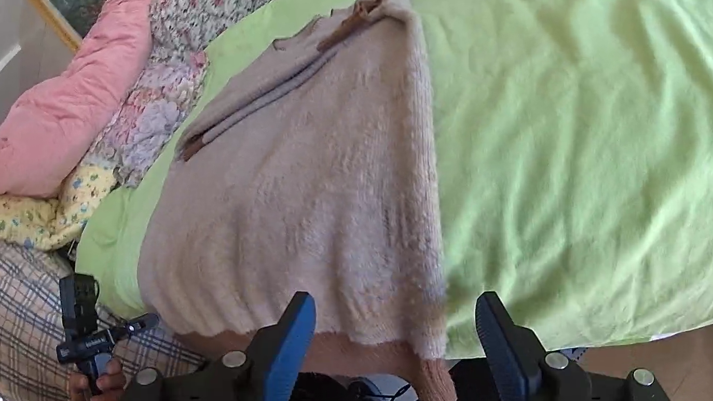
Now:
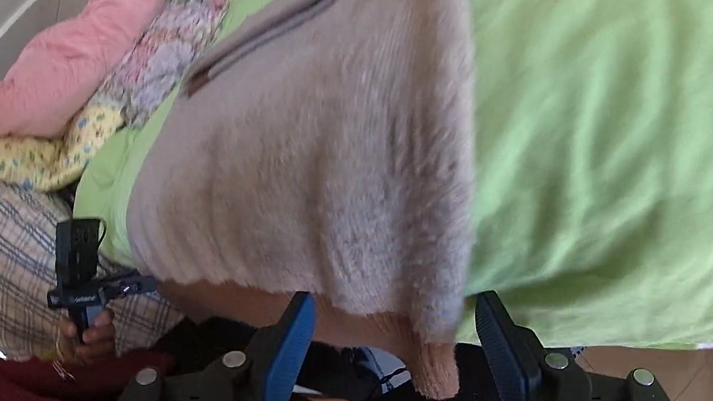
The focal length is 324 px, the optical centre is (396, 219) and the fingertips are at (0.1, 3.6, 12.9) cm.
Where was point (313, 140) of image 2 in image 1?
[330, 224]
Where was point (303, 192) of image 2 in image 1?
[325, 260]
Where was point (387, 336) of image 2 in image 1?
[392, 360]
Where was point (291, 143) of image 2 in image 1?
[311, 225]
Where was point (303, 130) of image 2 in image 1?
[320, 216]
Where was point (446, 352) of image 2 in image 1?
[441, 367]
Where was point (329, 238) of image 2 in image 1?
[347, 291]
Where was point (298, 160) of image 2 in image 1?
[319, 238]
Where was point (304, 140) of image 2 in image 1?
[322, 223]
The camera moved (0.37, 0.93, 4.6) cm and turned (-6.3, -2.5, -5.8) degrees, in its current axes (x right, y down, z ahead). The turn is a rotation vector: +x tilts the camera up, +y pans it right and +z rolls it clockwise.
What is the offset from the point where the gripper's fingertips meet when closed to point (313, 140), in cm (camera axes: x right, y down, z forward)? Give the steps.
Same point in image 1: (330, 224)
Lens distortion: too large to triangulate
Depth ≈ 11.2 cm
Right of the camera = (x - centre x) · depth / focal length = (313 - 396) · 11.2 / 324 = -2.9 cm
Down from the camera = (y - centre y) · depth / focal length = (140 - 219) · 11.2 / 324 = -2.7 cm
From the fingertips = (right, down, depth) - fingertips = (-2.9, -2.7, 11.2) - (0.1, 3.6, 12.9) = (-3.0, -6.3, -1.7) cm
Would closing now pinch that exact spot? no
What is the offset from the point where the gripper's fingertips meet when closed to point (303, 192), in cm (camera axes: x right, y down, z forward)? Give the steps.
Same point in image 1: (325, 260)
Lens distortion: small
Corrected for the turn = (325, 260) rotated by (6.3, 2.5, 5.8) degrees = (338, 217)
Shift in x = 338 - 303 = 35 px
Pixels from centre = 338 - 396 = -58 px
Depth = (focal length · move right - pixels from centre · move ahead) / shift = (324 · 0.37 - (-58) · 4.6) / 35 = (119.88 - (-266.8)) / 35 = 386.68 / 35 = 11.0 cm
Right of the camera = (x - centre x) · depth / focal length = (303 - 396) · 11.0 / 324 = -3.2 cm
Down from the camera = (y - centre y) · depth / focal length = (192 - 219) · 11.0 / 324 = -0.9 cm
From the fingertips = (right, down, depth) - fingertips = (-3.2, -0.9, 11.0) - (0.1, 3.6, 12.9) = (-3.3, -4.5, -1.9) cm
Would closing now pinch that exact spot? no
